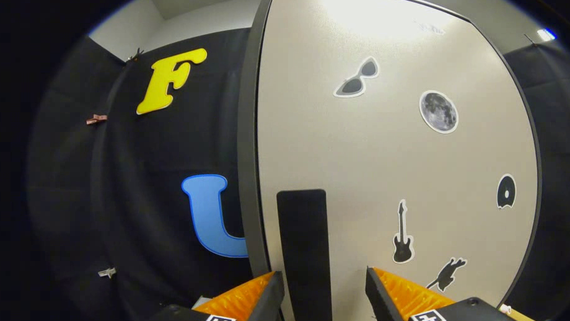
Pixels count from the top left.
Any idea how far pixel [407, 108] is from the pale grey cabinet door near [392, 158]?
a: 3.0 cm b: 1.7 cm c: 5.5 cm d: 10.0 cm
c
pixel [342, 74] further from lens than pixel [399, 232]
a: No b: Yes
b
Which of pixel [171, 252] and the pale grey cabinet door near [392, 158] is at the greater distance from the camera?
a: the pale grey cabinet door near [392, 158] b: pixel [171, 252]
b
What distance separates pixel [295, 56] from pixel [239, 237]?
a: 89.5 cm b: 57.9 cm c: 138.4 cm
b
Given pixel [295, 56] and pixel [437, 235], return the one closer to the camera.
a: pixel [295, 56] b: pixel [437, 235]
b
